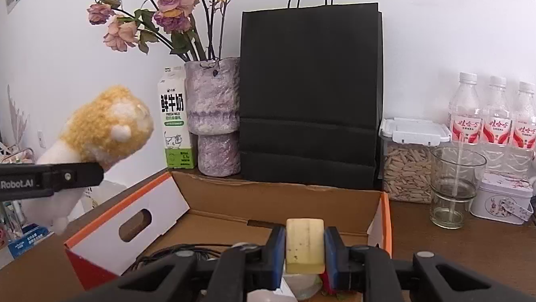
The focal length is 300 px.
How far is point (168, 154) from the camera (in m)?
0.638
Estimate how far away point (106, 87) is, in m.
0.790
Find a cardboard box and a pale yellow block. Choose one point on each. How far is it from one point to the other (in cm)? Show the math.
Cardboard box: at (178, 207), depth ≈ 42.8 cm
Pale yellow block: at (304, 233), depth ≈ 12.4 cm
Offset across the image ≈ 19.9 cm
Depth offset = 42.8 - 12.4 = 30.4 cm
Distance = √(offset across the image² + depth offset²) = √(19.9² + 30.4²) = 36.3 cm
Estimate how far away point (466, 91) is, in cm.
45.5
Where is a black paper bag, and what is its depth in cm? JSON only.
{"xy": [311, 64], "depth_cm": 46.7}
